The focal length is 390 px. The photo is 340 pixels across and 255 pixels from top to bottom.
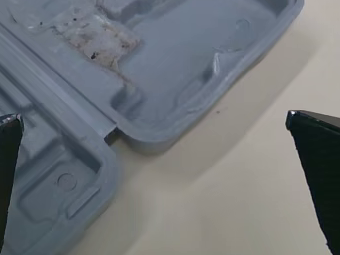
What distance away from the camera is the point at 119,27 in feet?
0.657

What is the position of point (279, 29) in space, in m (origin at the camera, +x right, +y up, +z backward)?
(0.052, 0.047, -0.191)

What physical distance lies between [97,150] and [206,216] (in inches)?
2.01

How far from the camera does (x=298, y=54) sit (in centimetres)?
20.8

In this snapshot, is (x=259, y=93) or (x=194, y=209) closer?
(x=194, y=209)

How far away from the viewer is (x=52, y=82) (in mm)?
173

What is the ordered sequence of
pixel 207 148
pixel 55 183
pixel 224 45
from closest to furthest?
pixel 55 183 → pixel 207 148 → pixel 224 45

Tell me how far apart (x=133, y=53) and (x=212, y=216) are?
0.086m

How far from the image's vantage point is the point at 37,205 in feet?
0.502

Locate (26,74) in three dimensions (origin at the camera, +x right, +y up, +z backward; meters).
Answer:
(-0.066, 0.024, -0.173)

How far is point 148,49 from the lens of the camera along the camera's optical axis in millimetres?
197

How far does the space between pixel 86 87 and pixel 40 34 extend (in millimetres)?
43

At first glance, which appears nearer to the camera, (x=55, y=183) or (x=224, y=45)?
(x=55, y=183)

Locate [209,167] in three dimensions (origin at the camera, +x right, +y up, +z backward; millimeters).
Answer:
(16, -17, -175)

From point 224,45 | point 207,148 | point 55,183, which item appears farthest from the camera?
point 224,45

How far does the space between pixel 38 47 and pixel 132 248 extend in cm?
10.2

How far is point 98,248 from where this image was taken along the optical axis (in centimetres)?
15.6

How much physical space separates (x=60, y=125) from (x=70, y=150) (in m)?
0.011

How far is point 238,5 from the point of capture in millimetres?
214

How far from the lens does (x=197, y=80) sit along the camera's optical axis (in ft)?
0.613

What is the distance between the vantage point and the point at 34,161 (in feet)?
0.524

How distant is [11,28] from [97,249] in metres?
0.114

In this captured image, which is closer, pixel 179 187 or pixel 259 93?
pixel 179 187
